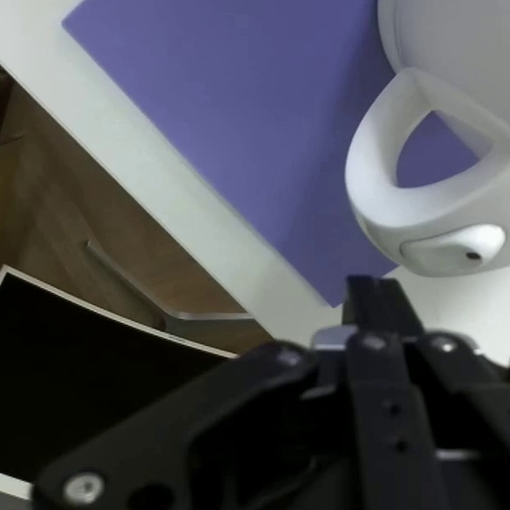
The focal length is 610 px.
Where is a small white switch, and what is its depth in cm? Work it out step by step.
Position in the image: (452, 253)
Edges: (407, 265), (504, 241)
Size in pixels = sqrt((504 - 407)^2 + (265 - 241)^2) = 100 px
Real size: about 3.8 cm
Distance from the camera = focal length * real size / size in pixels = 610 * 3.8 / 100 = 23.2 cm
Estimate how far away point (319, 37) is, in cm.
34.4
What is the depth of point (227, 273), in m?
0.43
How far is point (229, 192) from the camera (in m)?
0.40
